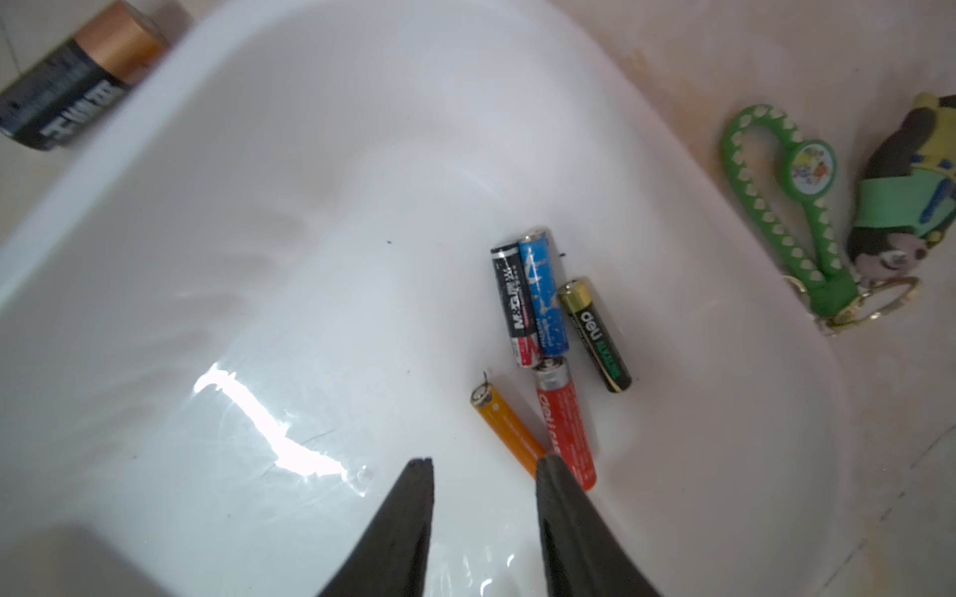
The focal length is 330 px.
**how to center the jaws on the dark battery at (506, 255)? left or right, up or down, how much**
right by 8 mm, up by 46 mm

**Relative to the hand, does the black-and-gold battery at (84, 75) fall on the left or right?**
left

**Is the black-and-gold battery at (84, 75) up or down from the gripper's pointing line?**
up

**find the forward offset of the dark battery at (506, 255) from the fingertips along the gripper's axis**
51 mm

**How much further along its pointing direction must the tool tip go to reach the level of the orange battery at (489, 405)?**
32 mm

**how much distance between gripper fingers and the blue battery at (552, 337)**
52 mm

